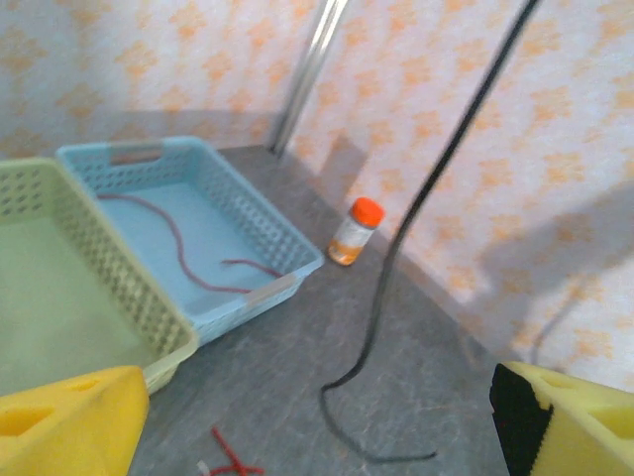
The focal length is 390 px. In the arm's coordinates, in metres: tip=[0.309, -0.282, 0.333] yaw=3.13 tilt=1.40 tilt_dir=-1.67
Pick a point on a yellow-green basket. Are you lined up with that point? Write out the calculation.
Yellow-green basket: pixel (99, 268)
Going straight down, the gripper lands: below the image
Gap right in the image: about -0.140 m
Gap up in the image: about 0.272 m
Image right, in the arm's axes = (cos(yaw), sin(yaw)) = (cos(3.13), sin(3.13)) = (-1.000, 0.012)
Image up, in the arm's axes = (-sin(yaw), cos(yaw)) = (-0.012, -1.000)
Move = gap right * image right + gap up * image up = -0.140 * (-1.000, 0.012) + 0.272 * (-0.012, -1.000) = (0.137, -0.274) m
Target = tip + move = (0.309, -0.282) + (0.137, -0.274) = (0.446, -0.556) m
Distance to move = sqrt(0.137^2 + (-0.274)^2) = 0.306 m
Lined up (within 0.02 m)? 0.306 >= 0.02, so no
